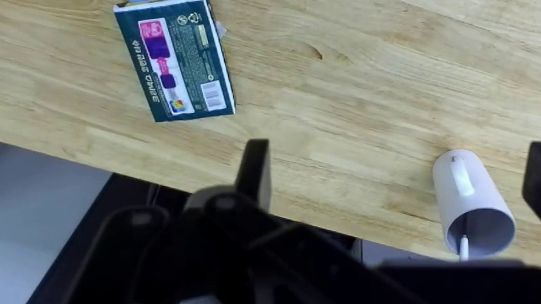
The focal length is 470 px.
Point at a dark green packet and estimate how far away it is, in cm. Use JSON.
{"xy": [177, 62], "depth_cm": 57.8}
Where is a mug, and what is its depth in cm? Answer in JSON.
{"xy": [470, 184], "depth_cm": 56.0}
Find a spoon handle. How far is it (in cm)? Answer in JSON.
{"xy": [465, 248], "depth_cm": 57.9}
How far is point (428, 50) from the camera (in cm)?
58.9
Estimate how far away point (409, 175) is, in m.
0.687
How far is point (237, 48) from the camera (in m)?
0.599
